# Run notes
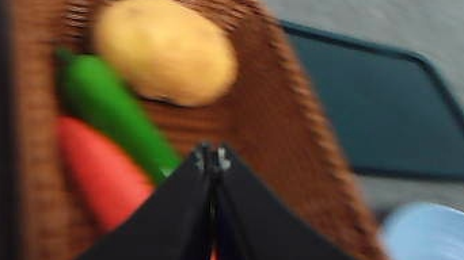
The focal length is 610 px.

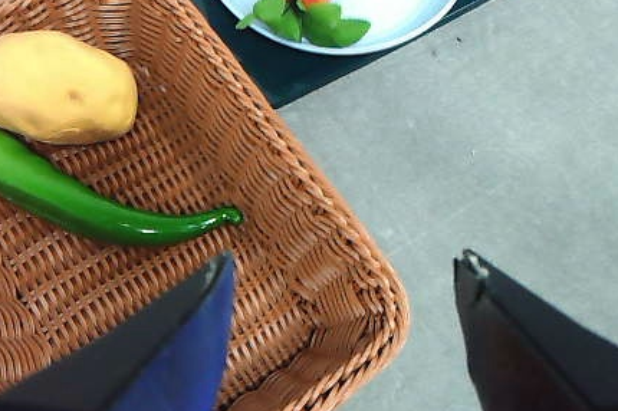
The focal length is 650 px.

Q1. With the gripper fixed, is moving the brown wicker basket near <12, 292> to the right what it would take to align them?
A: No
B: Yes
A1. B: Yes

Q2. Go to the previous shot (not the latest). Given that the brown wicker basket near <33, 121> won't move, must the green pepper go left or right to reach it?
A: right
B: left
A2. B: left

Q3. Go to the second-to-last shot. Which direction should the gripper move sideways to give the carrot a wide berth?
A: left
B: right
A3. B: right

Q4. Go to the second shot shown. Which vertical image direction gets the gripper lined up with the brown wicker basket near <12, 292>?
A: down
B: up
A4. A: down

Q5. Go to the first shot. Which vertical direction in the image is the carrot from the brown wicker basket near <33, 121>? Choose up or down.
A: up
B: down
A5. B: down

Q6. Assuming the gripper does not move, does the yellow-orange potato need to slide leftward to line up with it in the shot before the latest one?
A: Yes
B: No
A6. B: No

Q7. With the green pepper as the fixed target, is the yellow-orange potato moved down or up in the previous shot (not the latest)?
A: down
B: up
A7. A: down

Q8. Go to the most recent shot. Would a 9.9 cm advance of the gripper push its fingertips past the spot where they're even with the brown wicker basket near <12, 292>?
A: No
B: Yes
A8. A: No

